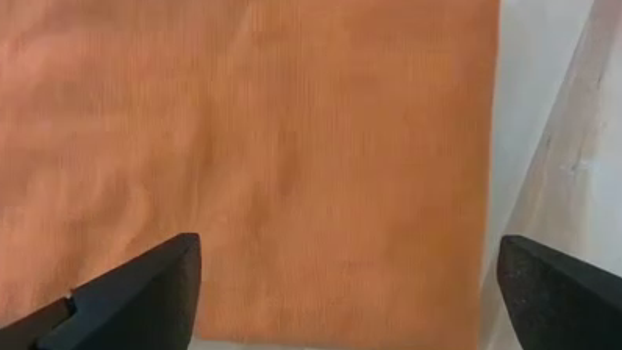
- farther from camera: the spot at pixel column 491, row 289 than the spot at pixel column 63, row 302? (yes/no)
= yes
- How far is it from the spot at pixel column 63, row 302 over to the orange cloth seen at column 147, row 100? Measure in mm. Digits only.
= 86
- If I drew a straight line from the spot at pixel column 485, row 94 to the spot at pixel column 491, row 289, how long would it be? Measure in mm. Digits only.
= 62
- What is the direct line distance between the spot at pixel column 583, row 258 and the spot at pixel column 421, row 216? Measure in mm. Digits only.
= 59
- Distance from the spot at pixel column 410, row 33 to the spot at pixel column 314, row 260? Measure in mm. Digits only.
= 68
